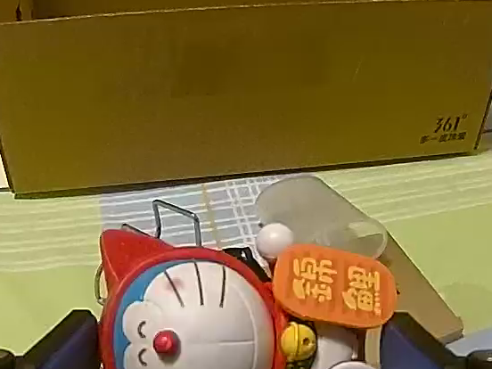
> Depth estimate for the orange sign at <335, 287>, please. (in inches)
approx. 5.8in
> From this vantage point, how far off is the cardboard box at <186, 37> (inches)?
approx. 14.5in
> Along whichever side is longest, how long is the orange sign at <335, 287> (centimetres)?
approx. 3.0cm
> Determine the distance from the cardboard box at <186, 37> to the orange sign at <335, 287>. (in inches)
approx. 9.7in
